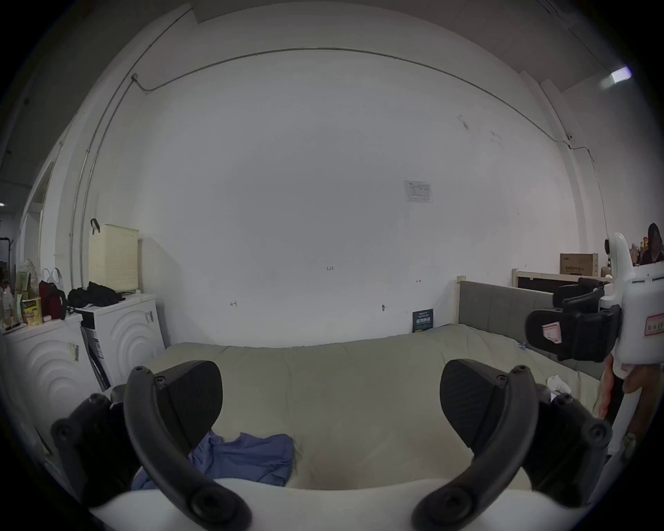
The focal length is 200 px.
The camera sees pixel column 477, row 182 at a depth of 52 in.
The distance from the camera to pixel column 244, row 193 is 46 in.
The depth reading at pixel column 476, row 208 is 52 in.
